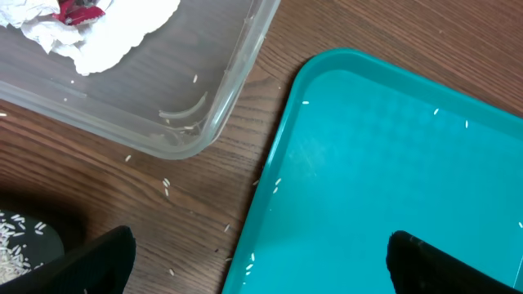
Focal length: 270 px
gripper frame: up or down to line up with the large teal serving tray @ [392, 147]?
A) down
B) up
A
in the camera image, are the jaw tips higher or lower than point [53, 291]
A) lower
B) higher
B
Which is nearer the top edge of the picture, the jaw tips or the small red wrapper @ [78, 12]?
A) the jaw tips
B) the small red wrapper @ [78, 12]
B
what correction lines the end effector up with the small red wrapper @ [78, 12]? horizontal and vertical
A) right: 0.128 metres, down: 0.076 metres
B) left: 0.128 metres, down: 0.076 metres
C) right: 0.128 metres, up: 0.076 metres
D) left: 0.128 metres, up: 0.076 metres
D
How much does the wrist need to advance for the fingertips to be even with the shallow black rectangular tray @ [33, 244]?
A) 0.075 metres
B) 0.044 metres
A
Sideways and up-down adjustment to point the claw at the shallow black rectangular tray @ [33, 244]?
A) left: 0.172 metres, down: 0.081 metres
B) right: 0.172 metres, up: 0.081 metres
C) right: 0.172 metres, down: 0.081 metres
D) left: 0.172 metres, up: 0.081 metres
A
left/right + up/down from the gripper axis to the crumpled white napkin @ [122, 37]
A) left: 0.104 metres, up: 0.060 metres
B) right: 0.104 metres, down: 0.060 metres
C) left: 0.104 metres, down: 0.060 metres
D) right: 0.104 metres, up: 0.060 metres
A
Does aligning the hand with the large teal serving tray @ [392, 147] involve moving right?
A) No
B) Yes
B
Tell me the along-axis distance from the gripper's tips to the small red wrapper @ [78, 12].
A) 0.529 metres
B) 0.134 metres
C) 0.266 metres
B
